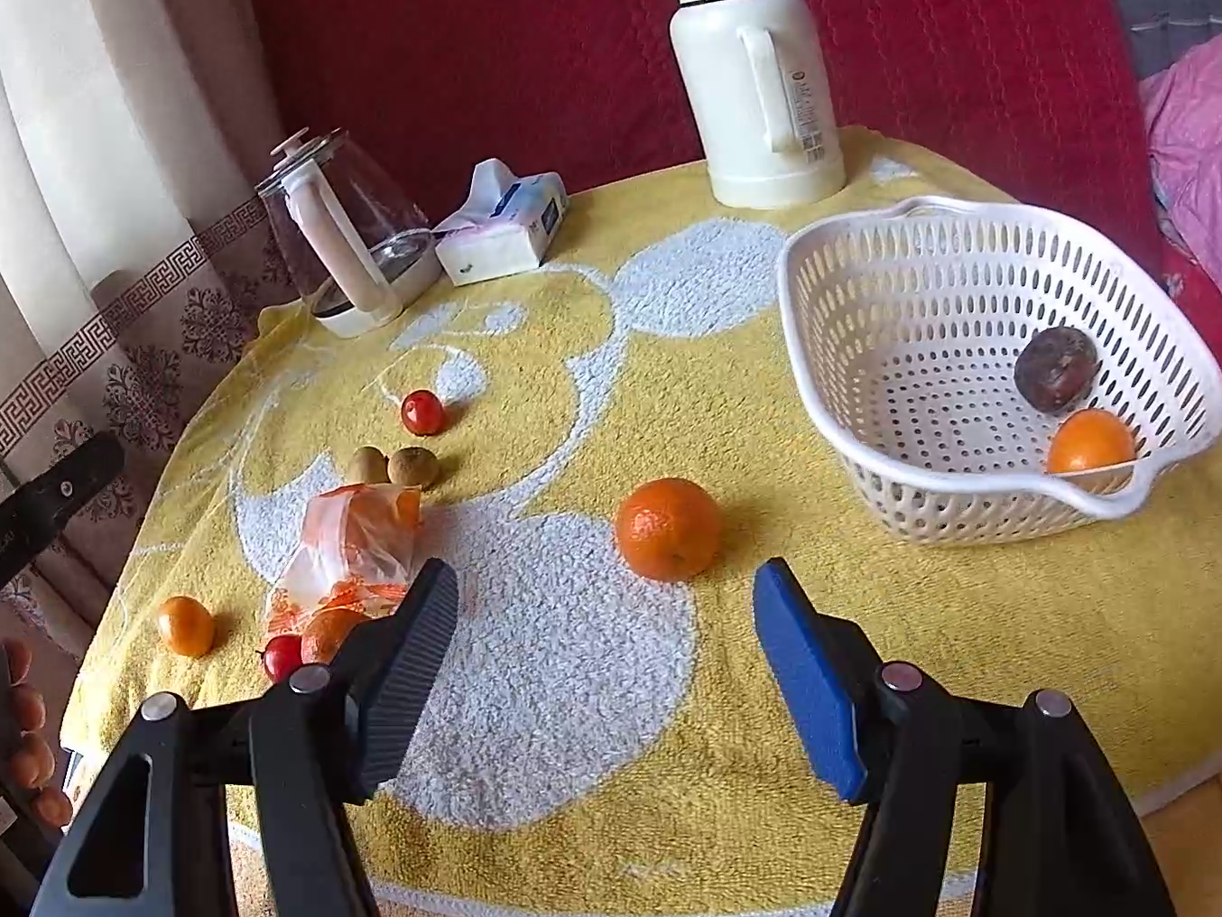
**Question:** If you listed the objects in the order a Hebrew reader scans a line, which comes last, the loose mandarin at pixel (x=668, y=530) or the dark passion fruit at pixel (x=1054, y=367)?
**Answer:** the loose mandarin

**Question:** If x were measured rightward from the left edge, which of the white perforated basket at pixel (x=905, y=236) and the image centre would have the higher x, the centre or the object?
**Answer:** the object

**Question:** Which way, left or right in the camera view, would the dark passion fruit at pixel (x=1054, y=367) need to slide to close the horizontal gap with the loose mandarin at pixel (x=668, y=530)?
**Answer:** left

**Question:** Suppose a haze effect is added that grows stronger toward the top of the picture; which of the loose mandarin at pixel (x=668, y=530) or the dark passion fruit at pixel (x=1054, y=367) looks hazier?
**Answer:** the dark passion fruit

